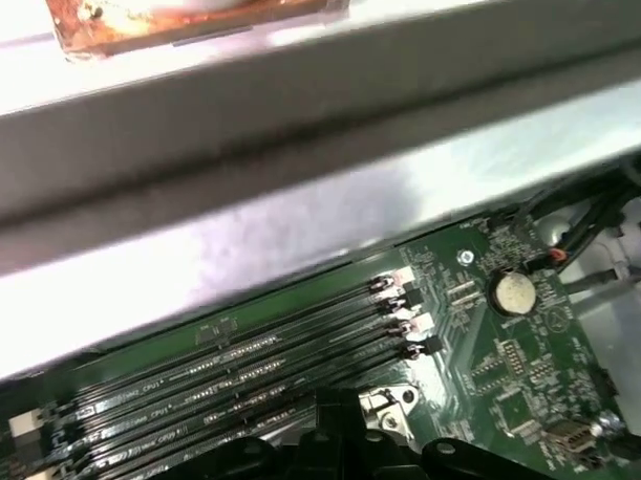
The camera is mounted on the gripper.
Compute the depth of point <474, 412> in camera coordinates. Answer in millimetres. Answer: About 184 millimeters
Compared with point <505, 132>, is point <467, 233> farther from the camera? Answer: Yes
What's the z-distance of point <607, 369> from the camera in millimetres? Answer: About 215 millimeters
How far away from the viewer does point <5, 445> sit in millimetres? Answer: About 150 millimeters
